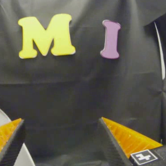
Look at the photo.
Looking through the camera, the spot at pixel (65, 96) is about one thousand thirteen millimetres away.
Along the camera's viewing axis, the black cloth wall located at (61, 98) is one thousand ten millimetres out.
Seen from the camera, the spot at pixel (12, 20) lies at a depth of eight hundred fifty-one millimetres.
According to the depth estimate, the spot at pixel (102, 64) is one thousand twenty millimetres from the camera.
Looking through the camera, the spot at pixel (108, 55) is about one thousand six millimetres away.
